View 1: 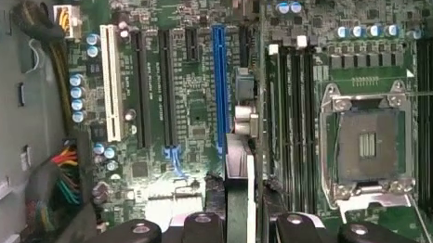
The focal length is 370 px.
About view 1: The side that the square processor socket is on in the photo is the right.
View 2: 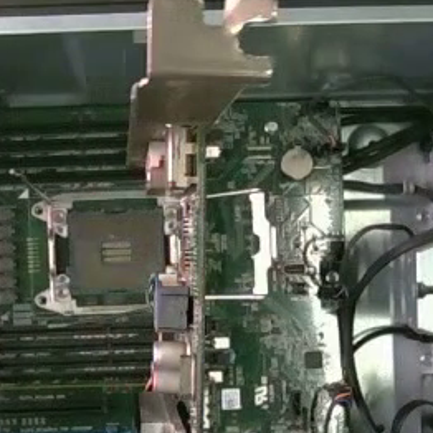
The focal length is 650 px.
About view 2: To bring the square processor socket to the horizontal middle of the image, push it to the right.
